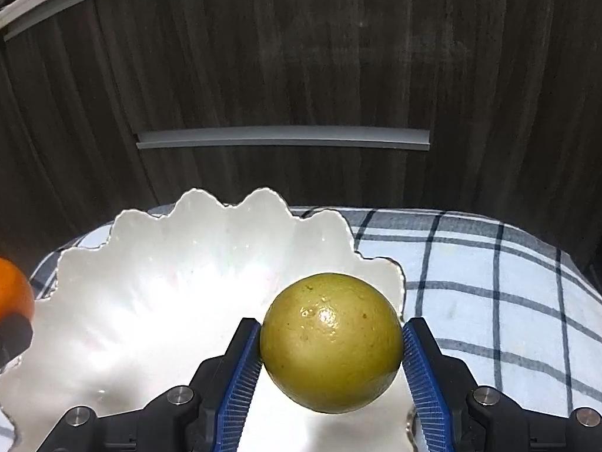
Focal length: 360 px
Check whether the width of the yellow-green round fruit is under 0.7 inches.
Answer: No.
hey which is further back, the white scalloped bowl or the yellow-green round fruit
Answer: The white scalloped bowl.
